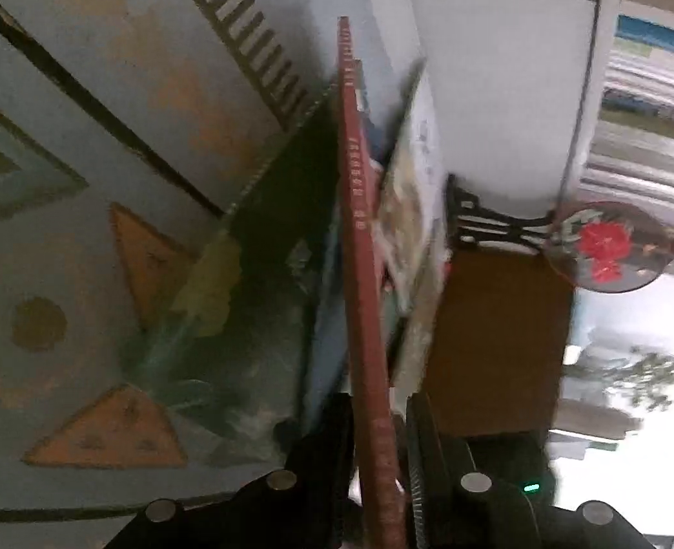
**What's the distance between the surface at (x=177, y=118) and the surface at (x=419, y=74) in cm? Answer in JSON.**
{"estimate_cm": 28.2}

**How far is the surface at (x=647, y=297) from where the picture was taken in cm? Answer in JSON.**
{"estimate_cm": 62.9}

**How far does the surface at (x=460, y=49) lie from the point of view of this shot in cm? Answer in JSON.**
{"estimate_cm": 34.4}

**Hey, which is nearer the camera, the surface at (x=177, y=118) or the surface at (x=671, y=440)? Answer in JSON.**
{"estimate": "surface at (x=177, y=118)"}

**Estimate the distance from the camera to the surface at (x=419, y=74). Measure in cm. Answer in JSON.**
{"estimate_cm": 33.6}

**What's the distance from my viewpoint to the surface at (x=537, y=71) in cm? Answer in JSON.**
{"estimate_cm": 32.8}

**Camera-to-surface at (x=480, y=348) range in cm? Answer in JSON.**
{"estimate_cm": 63.1}

